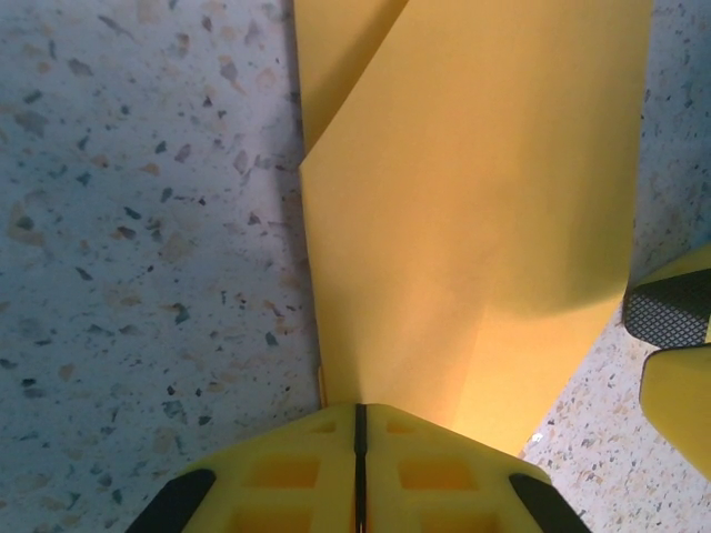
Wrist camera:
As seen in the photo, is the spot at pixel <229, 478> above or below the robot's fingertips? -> below
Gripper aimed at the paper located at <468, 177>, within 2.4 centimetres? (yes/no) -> no
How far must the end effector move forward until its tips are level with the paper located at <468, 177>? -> 2.2 centimetres
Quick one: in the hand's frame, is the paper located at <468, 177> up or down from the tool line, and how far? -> up by 4.8 centimetres
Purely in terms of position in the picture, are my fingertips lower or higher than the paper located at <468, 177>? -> lower
